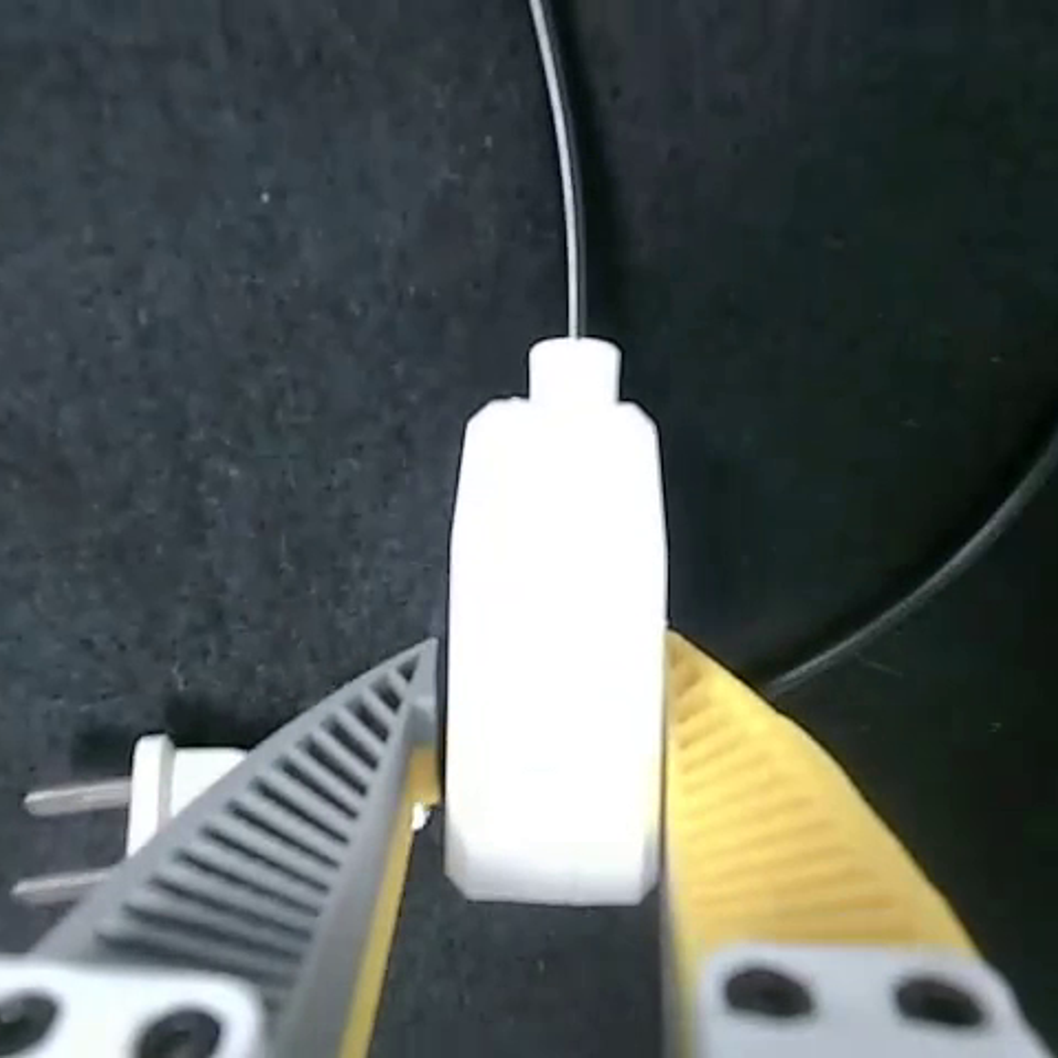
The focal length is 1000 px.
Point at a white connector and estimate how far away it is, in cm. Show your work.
Location: (552, 554)
Edges: (550, 902), (564, 341)
Span in pixels = sqrt((564 - 550)**2 + (902 - 341)**2) = 561 px
Physical span ~ 5.9 cm
Distance from the camera = focal length * physical span / span in pixels = 1000 * 5.9 / 561 = 10.5 cm
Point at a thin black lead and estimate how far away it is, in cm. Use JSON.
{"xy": [571, 179], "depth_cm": 11.9}
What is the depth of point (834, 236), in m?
0.12
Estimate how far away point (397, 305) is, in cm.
12.6
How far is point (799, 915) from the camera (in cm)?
8.4
